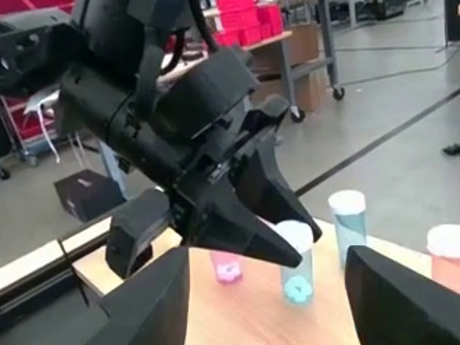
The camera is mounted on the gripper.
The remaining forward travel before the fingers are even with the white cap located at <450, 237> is 0.14 m.
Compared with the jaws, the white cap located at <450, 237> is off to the right.
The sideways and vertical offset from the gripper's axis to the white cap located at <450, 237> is 0.12 m right and 0.07 m down.
